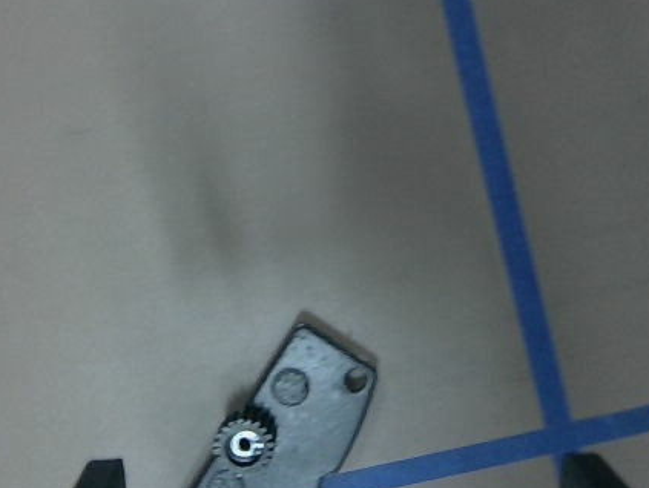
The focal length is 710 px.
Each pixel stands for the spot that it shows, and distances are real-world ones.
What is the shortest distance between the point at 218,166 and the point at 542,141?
12.1cm

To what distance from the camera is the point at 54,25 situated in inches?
10.24

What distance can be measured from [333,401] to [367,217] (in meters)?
0.070

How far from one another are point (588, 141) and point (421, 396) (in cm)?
11.4

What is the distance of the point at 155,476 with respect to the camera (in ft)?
0.920

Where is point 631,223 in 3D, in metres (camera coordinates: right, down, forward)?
(0.114, -0.008, 0.272)

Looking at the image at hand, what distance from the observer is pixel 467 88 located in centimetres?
26.5

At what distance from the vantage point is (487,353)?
0.908 ft

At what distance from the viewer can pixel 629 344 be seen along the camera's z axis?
0.277 metres

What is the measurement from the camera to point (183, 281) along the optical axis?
27.2 cm

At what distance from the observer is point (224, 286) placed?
27.3 cm

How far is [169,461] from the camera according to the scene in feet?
0.919

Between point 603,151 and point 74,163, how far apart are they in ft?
0.652

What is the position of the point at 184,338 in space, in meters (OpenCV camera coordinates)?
(-0.054, 0.037, 0.275)

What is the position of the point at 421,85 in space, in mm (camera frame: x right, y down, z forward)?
(36, -59, 265)

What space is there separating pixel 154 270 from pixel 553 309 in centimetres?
15.2

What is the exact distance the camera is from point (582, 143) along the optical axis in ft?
0.879

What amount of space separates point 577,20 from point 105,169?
0.184m
